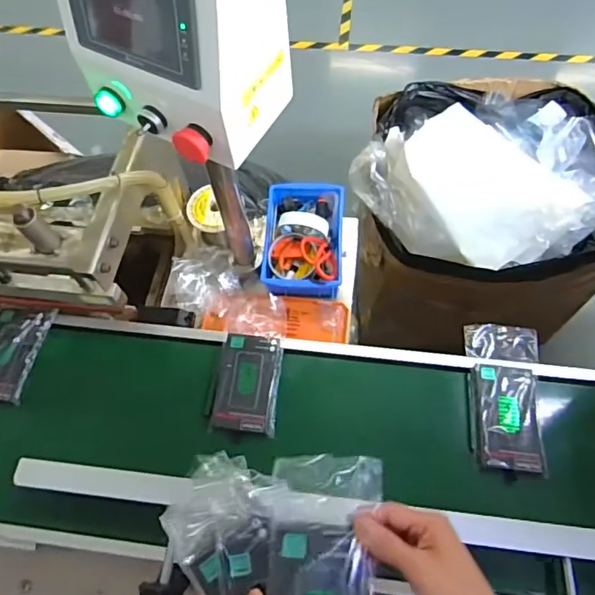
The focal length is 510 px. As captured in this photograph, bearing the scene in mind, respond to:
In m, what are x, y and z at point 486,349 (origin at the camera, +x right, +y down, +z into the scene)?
(0.272, 0.070, 0.742)

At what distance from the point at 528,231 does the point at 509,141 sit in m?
0.226

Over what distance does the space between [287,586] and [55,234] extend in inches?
17.91

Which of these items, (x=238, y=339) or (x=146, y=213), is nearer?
(x=238, y=339)

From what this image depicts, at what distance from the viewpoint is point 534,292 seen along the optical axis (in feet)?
3.845

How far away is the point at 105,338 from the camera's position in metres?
0.812

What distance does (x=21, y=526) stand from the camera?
2.275 ft

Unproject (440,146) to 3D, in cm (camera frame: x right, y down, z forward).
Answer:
(31.0, -33.2, 106.8)

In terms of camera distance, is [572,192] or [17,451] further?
[572,192]

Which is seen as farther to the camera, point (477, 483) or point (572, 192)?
point (572, 192)

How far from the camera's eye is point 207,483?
1.721ft

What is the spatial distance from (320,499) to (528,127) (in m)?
1.102

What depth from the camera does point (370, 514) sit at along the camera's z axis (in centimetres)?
46.3

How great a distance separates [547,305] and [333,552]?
3.105ft

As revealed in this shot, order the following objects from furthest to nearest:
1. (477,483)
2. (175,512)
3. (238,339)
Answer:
(238,339), (477,483), (175,512)

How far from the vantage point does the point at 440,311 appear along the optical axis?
1.292 m

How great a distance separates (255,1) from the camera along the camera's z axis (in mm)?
413

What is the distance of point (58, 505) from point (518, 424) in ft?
1.995

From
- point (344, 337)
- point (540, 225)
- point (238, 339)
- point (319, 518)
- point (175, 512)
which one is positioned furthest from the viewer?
point (540, 225)

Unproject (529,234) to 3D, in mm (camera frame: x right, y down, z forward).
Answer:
(466, -133, 1012)

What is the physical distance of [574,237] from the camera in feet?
3.582

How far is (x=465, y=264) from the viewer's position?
3.393ft

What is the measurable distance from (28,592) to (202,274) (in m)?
0.487
